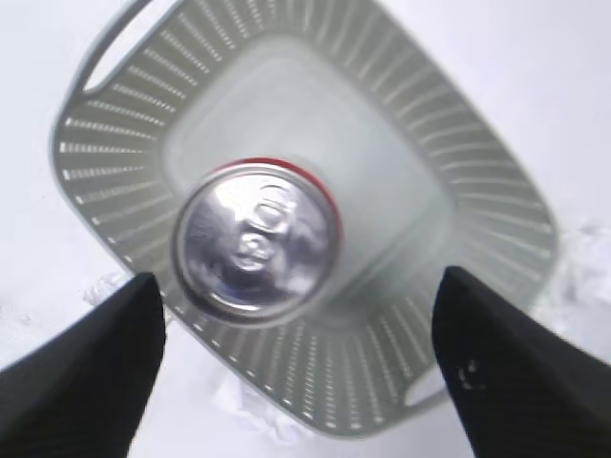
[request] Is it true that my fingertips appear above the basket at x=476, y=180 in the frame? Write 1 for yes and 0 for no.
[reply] 0
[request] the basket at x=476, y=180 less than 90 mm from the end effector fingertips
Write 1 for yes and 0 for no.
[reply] 0
